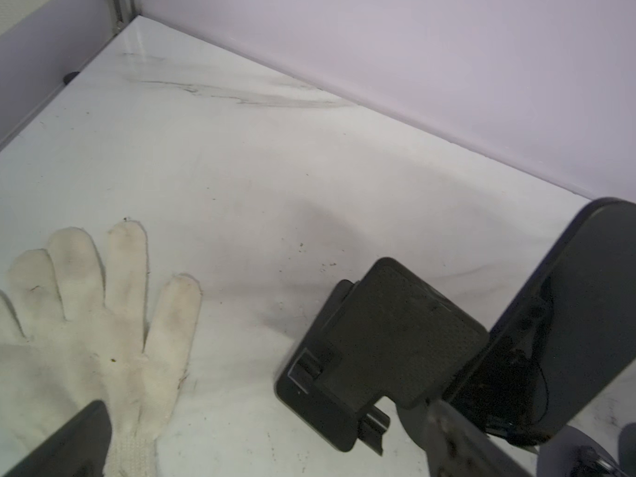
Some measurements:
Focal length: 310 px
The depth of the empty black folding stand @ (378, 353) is 0.192 m.
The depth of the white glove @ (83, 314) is 0.214 m.
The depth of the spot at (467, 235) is 0.374 m.
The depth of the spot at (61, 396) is 0.187 m.
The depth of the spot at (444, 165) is 0.416 m.
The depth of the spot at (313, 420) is 0.234 m.
